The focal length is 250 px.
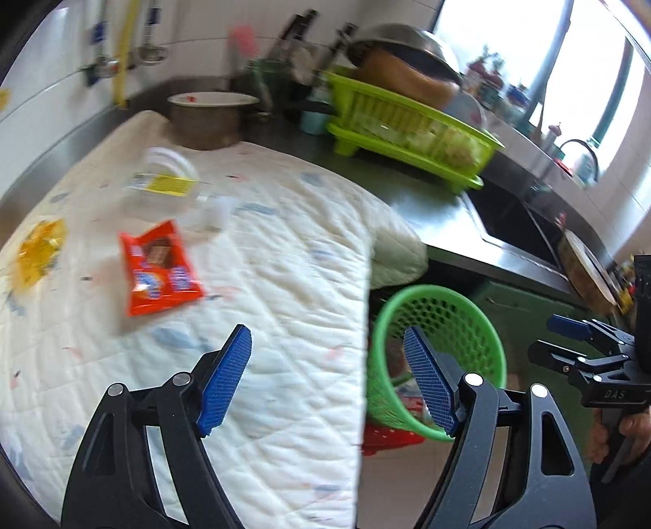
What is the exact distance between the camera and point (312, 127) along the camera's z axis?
552 millimetres

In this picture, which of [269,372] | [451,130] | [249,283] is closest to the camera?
[269,372]

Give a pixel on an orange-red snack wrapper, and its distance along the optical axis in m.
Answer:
(159, 269), 0.217 m

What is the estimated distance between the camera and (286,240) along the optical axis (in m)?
0.31

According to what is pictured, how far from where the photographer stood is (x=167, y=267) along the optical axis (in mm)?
224

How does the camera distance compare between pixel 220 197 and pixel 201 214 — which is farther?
pixel 201 214

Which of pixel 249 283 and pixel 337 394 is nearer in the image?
pixel 337 394

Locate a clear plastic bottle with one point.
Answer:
(171, 179)

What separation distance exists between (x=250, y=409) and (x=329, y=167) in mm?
435

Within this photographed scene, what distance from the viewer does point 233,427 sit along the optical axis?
168mm

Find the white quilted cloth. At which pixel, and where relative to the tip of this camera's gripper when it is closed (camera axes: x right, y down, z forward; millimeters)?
[265, 285], offset (-67, -11, 132)

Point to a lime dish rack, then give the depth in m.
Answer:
(407, 126), 0.448 m

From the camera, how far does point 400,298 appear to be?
0.39m

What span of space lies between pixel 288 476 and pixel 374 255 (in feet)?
1.15

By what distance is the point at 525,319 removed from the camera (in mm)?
573

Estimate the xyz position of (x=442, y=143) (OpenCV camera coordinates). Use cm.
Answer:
(25.0, -26.4, 46.4)

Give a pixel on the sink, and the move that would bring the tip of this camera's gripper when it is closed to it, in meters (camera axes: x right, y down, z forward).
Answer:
(516,224), offset (0.724, -0.184, 0.622)

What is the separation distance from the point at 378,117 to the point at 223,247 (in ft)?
1.29

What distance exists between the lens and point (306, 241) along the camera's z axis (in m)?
0.32

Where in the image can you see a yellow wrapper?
(41, 248)

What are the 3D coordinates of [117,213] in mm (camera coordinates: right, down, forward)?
(-311, -73, 269)

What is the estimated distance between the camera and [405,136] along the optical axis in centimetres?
47.0

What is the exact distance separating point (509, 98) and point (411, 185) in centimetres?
63.8
